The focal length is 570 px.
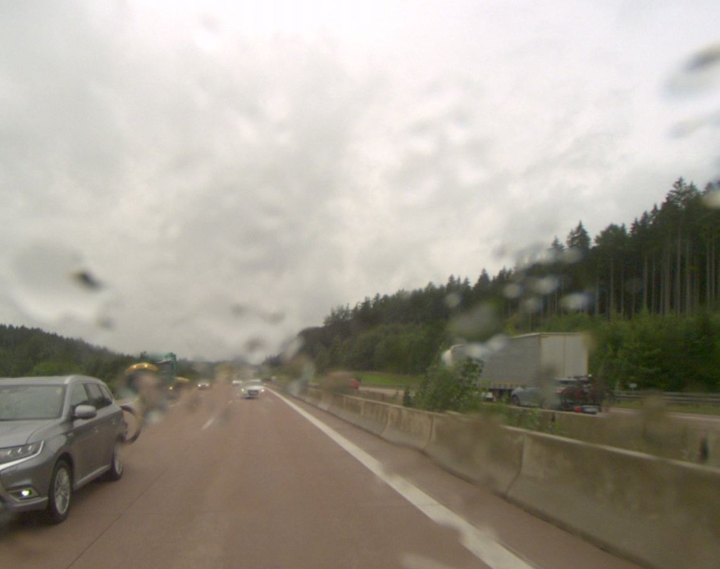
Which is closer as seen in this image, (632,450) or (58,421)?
(58,421)

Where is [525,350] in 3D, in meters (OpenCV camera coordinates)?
(8.76, 3.89, 33.96)

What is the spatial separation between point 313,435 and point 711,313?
5817 centimetres

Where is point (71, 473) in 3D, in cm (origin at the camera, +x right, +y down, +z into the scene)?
(-332, 212, 579)

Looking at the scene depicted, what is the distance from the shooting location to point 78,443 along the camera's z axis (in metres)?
6.37

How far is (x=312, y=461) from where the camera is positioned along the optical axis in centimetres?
1051

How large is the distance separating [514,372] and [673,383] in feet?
106

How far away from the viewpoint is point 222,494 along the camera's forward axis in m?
7.58

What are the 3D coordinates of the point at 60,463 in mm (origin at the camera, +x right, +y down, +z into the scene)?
(-3278, 1899, 5508)

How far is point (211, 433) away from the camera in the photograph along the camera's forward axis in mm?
15865

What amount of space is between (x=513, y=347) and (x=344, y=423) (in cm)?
1895

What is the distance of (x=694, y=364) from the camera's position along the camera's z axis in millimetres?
60131

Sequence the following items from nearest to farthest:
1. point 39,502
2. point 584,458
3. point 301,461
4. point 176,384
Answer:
point 39,502 → point 584,458 → point 301,461 → point 176,384

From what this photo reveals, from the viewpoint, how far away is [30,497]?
4.89m

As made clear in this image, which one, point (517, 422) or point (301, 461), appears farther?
point (517, 422)

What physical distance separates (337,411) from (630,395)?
9535mm

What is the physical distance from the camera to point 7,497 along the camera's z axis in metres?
4.73

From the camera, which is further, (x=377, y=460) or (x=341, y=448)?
(x=341, y=448)

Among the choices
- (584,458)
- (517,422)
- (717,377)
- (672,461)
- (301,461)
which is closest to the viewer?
(672,461)

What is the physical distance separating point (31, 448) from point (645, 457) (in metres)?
7.31

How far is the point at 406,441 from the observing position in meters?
11.7

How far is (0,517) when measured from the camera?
4.69m

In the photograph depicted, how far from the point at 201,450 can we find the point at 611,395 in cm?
1378
